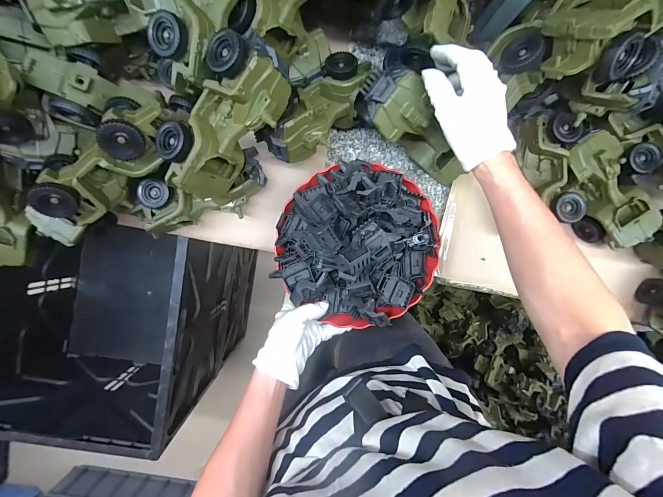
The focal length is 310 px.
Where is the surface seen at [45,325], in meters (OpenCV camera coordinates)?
(-0.718, 0.193, 0.770)

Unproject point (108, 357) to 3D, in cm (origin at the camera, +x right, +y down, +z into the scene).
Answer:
(-62.5, 30.6, 86.0)

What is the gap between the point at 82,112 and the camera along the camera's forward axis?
369 mm

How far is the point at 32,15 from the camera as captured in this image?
0.343m

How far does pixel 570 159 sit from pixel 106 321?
1.098 meters

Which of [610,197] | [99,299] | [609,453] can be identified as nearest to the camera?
[609,453]

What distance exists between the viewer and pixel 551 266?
304 millimetres

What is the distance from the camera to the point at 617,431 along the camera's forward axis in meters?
0.217

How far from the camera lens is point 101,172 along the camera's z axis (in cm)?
38.1

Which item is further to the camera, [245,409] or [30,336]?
[30,336]

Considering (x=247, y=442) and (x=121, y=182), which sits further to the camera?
(x=121, y=182)

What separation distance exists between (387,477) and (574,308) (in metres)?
0.227

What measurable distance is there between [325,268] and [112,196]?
295mm

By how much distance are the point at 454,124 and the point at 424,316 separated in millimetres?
687

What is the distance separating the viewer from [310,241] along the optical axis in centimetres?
41.7

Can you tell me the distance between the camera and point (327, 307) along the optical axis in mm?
459

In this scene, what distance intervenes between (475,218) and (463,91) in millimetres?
224

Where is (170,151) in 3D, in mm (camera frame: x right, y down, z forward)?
(-182, -109, 345)

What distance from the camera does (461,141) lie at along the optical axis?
0.350m

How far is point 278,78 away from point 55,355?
3.055 feet

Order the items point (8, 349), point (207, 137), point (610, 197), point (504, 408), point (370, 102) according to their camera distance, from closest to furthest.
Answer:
point (207, 137), point (370, 102), point (610, 197), point (8, 349), point (504, 408)

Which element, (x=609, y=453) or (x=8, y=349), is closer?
(x=609, y=453)

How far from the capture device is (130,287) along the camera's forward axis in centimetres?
83.7
